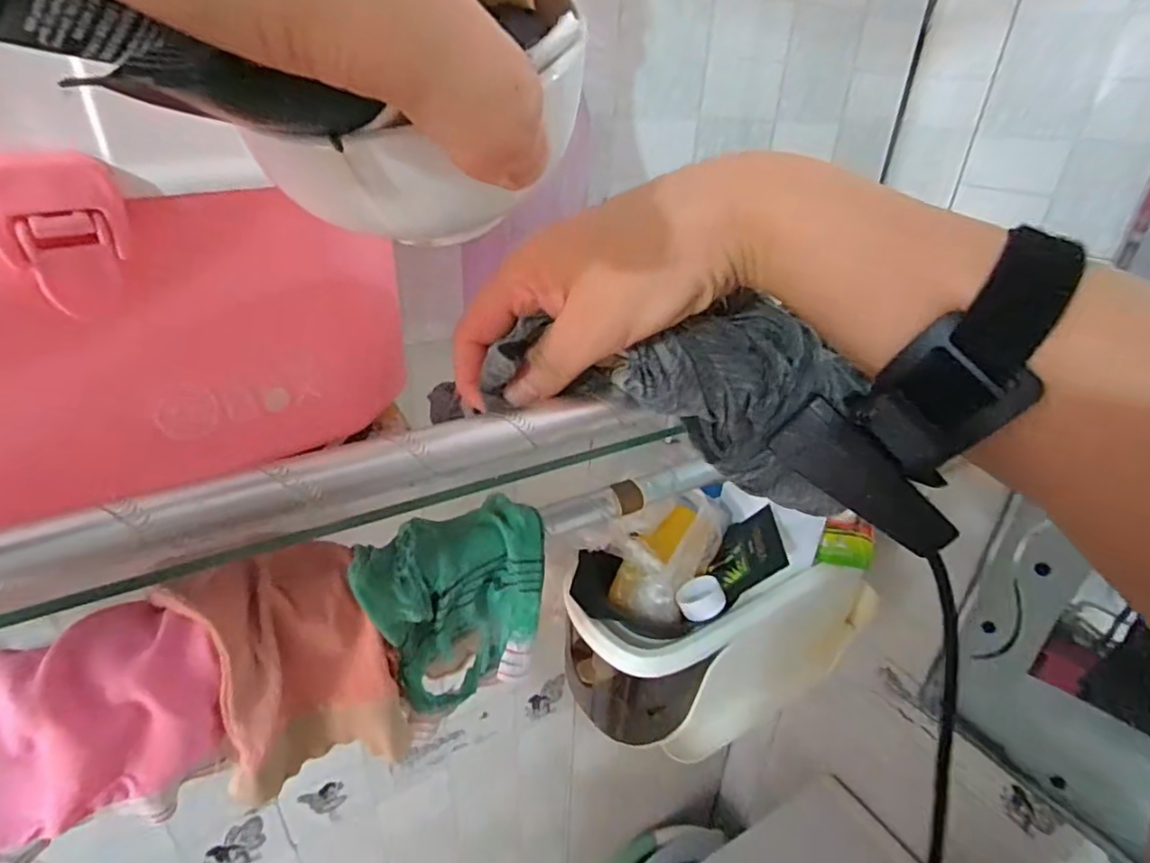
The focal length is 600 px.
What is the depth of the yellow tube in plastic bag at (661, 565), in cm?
47.4
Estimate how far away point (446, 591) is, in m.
0.30
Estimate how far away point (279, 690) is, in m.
0.25
